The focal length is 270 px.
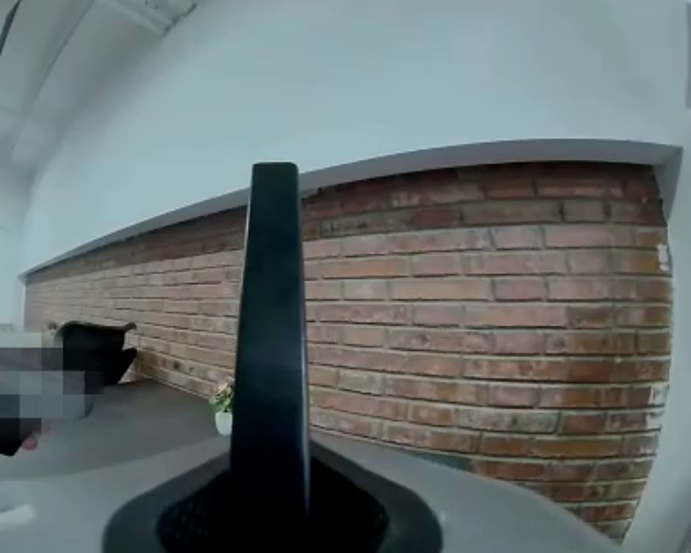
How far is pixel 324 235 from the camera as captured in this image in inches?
29.70

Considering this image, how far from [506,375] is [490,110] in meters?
0.557

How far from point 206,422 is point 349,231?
0.654m

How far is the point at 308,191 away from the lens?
79.4 centimetres

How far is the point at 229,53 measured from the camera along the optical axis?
0.829m

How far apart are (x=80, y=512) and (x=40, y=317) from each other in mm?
3176

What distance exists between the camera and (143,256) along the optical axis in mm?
1055

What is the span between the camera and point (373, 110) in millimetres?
608

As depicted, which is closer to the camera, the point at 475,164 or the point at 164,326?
the point at 475,164

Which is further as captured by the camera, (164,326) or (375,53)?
(164,326)

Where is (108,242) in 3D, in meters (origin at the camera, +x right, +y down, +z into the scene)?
(-1.248, -0.213, 1.117)

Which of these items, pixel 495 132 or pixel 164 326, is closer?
pixel 495 132

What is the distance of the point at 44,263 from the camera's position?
1.536 metres

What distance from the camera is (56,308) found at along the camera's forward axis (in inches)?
59.56

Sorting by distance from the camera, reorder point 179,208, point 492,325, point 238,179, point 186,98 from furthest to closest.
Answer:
point 186,98
point 179,208
point 238,179
point 492,325

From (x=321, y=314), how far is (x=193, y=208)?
22.18 inches

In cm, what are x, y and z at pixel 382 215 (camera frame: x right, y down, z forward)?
(9.6, -15.6, 70.9)

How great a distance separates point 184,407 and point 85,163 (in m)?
1.837

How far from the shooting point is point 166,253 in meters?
0.991

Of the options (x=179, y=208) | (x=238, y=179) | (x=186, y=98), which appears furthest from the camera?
(x=186, y=98)

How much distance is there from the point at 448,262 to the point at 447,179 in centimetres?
20.5

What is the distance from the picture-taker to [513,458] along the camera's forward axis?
20.62 inches

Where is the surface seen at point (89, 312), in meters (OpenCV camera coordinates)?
(-1.597, 0.205, 1.233)
